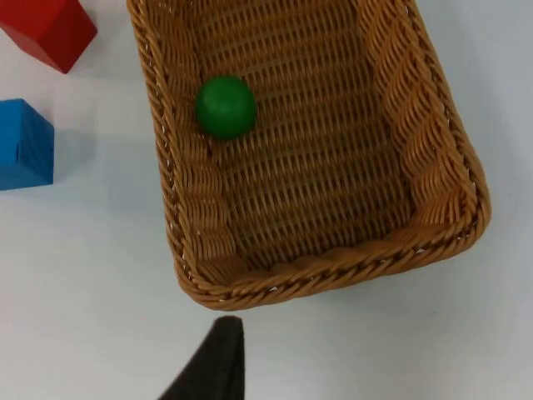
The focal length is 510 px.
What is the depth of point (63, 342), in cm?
35.9
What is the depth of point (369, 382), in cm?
33.6
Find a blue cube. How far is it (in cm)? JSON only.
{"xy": [24, 144], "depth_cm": 36.1}
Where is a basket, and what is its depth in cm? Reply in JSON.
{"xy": [179, 192], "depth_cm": 31.6}
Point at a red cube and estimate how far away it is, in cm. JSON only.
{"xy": [49, 28], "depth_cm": 38.0}
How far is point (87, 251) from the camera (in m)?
0.377
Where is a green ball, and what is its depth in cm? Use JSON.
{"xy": [226, 107], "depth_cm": 34.6}
